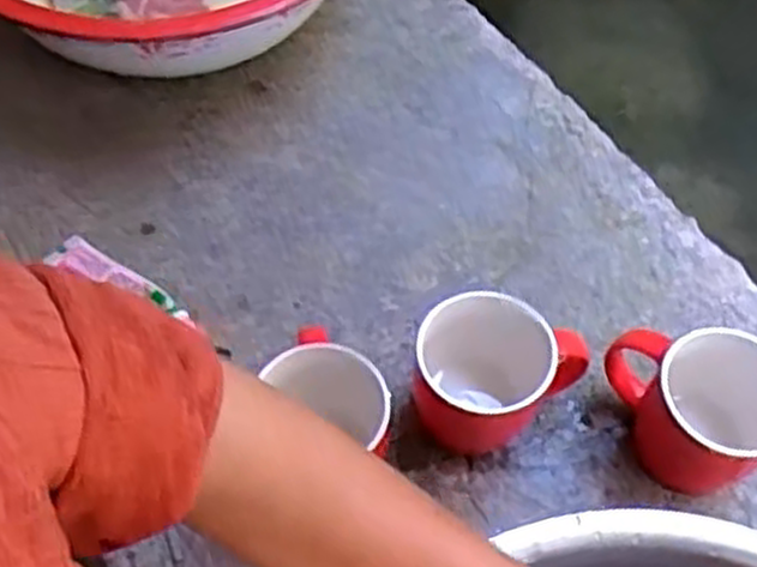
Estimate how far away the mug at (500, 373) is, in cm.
59.0
